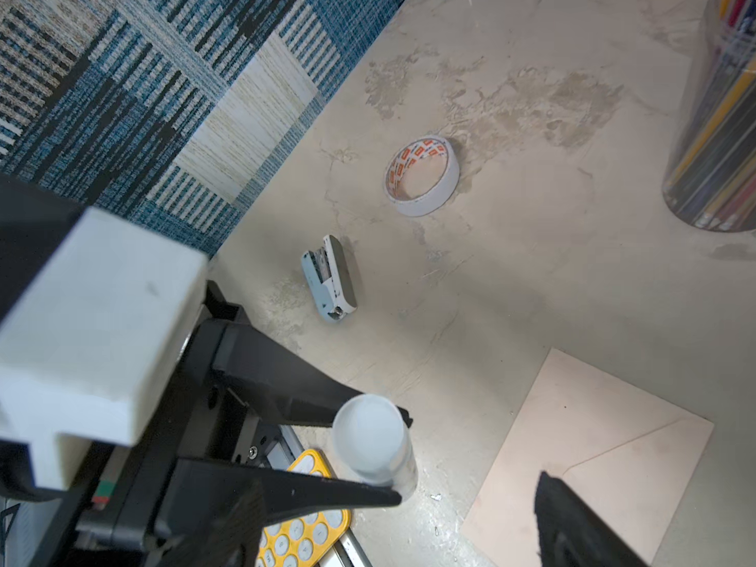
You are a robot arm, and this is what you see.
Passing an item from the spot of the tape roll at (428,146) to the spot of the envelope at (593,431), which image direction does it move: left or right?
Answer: right
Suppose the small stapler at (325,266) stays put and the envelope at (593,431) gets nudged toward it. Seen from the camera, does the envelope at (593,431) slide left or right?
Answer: left
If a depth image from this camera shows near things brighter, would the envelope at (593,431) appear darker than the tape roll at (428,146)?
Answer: no
